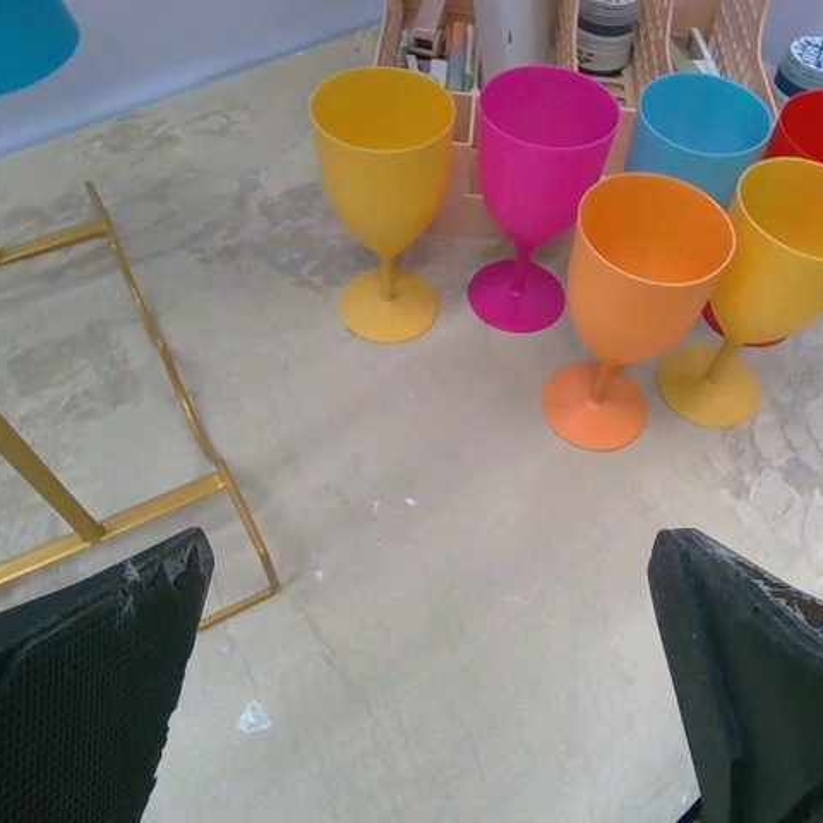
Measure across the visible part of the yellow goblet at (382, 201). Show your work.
Actual size ≈ 18.3 cm
Edges: (382, 67), (382, 342)
Size in the image = 342 - 67 = 275 px
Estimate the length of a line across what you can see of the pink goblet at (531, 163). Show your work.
Actual size ≈ 18.2 cm
Edges: (485, 323), (560, 68)
Size in the image = √((560 - 485)² + (323 - 68)²) = 266 px
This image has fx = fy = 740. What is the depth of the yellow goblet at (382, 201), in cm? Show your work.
Depth = focal length × actual size / size in the image = 740 × 18.3 / 275 = 49.2 cm
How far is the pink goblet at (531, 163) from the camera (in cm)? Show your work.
Depth = focal length × actual size / size in the image = 740 × 18.2 / 266 = 50.6 cm
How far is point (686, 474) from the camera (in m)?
0.493
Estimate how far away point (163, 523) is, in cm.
44.3
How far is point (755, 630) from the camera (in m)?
0.107
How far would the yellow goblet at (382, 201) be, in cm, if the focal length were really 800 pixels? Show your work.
Depth = focal length × actual size / size in the image = 800 × 18.3 / 275 = 53.2 cm
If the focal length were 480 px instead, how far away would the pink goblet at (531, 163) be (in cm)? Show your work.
Depth = focal length × actual size / size in the image = 480 × 18.2 / 266 = 32.8 cm
